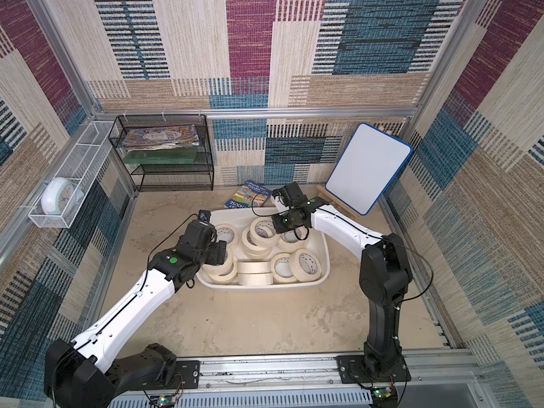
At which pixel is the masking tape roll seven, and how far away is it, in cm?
(253, 267), 87.3 cm
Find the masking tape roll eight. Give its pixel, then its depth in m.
(244, 278), 0.852 m
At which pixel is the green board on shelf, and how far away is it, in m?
(188, 154), 1.040 m
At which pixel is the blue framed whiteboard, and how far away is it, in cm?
(371, 163), 88.9 cm
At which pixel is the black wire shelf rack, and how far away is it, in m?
(163, 154), 1.031 m
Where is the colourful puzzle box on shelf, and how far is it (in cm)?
(139, 137), 86.0 cm
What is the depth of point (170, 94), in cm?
91.8
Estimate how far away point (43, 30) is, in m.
0.736
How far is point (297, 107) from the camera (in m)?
0.970
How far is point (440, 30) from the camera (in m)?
0.791
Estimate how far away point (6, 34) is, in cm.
62.3
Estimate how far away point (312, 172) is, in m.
1.233
